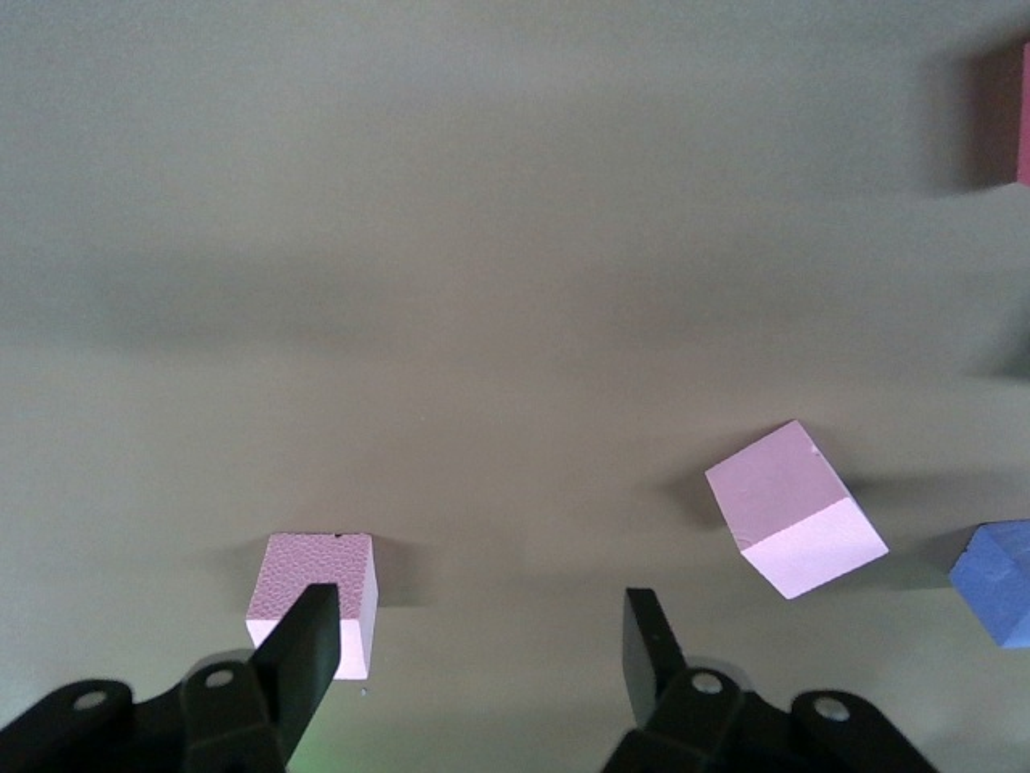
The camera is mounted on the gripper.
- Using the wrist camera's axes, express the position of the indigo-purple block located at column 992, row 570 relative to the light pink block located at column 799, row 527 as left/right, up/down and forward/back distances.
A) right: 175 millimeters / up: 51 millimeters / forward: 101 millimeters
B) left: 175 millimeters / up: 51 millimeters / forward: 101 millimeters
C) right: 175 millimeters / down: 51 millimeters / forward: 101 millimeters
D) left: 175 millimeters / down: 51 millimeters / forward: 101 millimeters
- C) right: 175 millimeters / down: 51 millimeters / forward: 101 millimeters
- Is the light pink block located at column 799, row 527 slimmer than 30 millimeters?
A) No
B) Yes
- A) No
